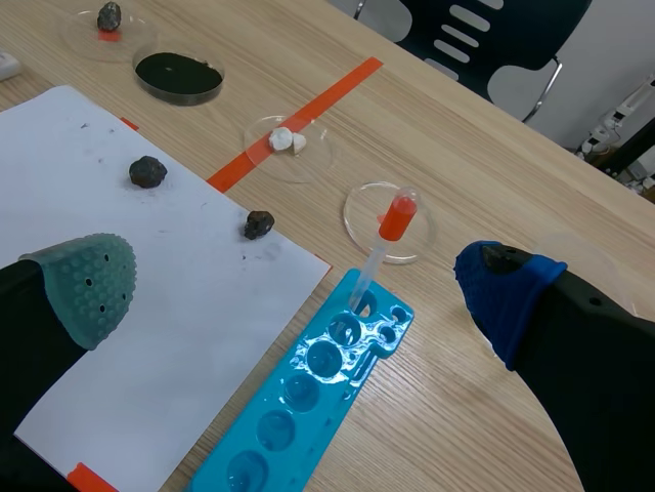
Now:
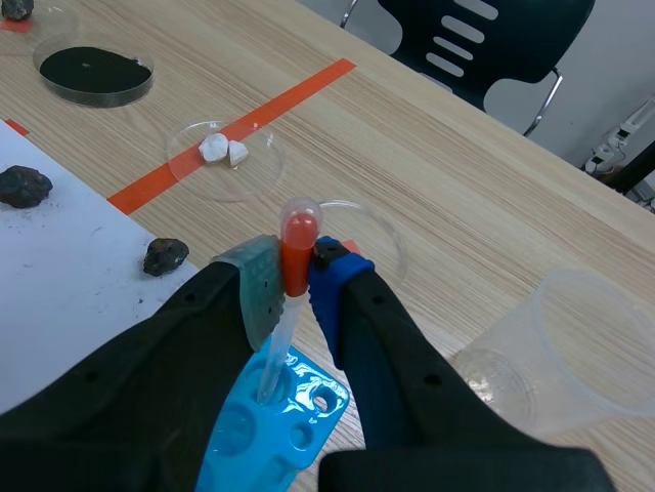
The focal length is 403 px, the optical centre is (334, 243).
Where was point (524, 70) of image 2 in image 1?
[526, 57]
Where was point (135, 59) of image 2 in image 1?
[206, 63]
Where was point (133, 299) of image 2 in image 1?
[239, 256]
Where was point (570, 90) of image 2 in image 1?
[570, 76]
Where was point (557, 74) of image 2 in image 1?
[557, 62]
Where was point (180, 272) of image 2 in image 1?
[268, 236]
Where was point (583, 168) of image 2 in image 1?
[580, 150]
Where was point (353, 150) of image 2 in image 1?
[387, 139]
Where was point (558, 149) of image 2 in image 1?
[556, 130]
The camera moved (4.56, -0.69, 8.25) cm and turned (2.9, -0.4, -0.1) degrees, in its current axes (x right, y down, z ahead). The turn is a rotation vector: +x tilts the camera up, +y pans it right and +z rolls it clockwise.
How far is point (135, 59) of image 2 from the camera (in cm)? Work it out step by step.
Same point in image 1: (206, 63)
Lens distortion: small
Without the rotation = (206, 63) rotated by (-2.9, 0.4, 0.1) degrees = (212, 87)
Disparity in x = 212 − 135 = 77 px
Pixels from centre = 212 − 334 = -122 px
Depth = (focal length × move right − pixels from centre × move ahead) / disparity = (403 × 4.56 − (-122) × 8.25) / 77 = (1837.68 − (-1006.5)) / 77 = 2844.18 / 77 = 36.9 cm
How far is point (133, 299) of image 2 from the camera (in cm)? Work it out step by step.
Same point in image 1: (239, 256)
Lens distortion: small
Without the rotation = (239, 256) rotated by (-2.9, 0.4, 0.1) degrees = (242, 276)
Disparity in x = 242 − 133 = 109 px
Pixels from centre = 242 − 334 = -92 px
Depth = (focal length × move right − pixels from centre × move ahead) / disparity = (403 × 4.56 − (-92) × 8.25) / 109 = (1837.68 − (-759)) / 109 = 2596.68 / 109 = 23.8 cm
